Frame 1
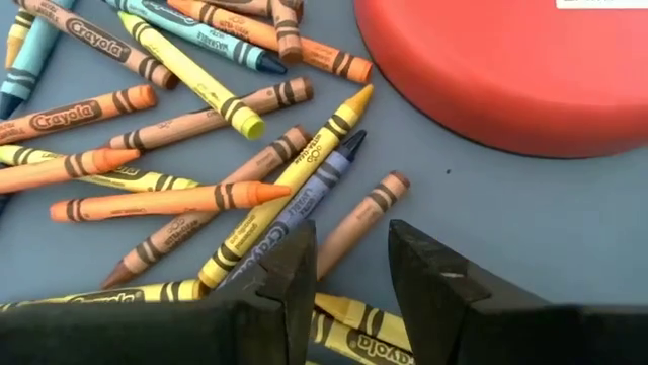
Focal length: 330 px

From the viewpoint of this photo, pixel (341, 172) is 4.7 inches away.
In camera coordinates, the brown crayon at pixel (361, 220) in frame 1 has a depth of 4.4 inches.
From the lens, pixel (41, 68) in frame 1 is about 5.5 inches away.
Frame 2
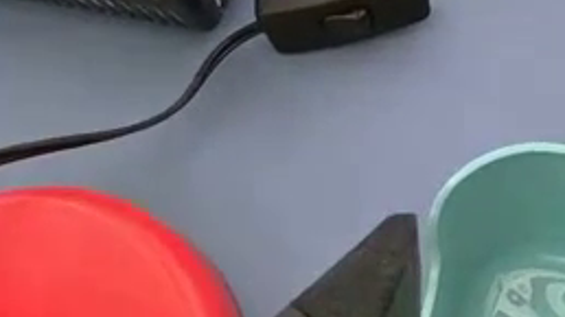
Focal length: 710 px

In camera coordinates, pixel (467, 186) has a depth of 6.8 inches.
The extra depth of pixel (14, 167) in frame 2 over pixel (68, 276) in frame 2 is 2.2 inches.
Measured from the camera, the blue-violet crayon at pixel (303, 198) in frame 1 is 4.5 inches away.
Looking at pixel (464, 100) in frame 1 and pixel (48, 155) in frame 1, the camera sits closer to pixel (464, 100) in frame 1.
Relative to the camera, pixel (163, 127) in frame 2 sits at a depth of 11.0 inches.
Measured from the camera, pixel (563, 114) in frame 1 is 3.8 inches away.
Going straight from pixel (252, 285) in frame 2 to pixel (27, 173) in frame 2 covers 3.9 inches.
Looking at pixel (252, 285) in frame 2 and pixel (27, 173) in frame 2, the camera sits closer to pixel (252, 285) in frame 2.
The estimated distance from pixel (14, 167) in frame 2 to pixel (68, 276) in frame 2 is 2.9 inches.
